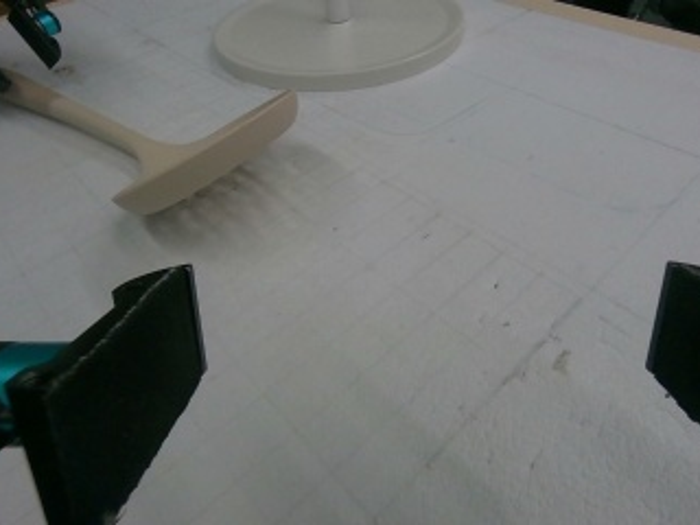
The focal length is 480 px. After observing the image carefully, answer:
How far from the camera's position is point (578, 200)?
0.232 meters

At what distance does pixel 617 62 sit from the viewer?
0.328 meters

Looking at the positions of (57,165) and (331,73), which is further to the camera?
(331,73)

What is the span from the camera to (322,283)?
0.210m

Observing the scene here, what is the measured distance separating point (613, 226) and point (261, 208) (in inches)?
6.82

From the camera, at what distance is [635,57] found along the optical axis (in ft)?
1.086

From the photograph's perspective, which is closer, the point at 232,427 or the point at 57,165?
the point at 232,427

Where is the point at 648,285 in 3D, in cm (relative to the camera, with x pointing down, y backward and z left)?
(1.0, -19.1, -12.4)

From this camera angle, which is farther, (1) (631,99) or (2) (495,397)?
(1) (631,99)

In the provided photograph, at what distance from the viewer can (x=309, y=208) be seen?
246mm

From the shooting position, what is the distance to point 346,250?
0.223 meters

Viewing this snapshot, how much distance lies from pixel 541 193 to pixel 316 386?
0.149m

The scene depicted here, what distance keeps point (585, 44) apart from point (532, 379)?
0.301 meters

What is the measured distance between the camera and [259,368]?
18.3 cm

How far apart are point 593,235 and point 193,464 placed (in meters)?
0.191

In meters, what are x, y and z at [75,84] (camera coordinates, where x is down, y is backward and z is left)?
(-0.139, -0.379, 0.214)

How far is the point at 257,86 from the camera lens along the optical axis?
1.143 feet

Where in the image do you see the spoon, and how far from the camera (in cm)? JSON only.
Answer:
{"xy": [204, 154], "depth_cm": 22.6}
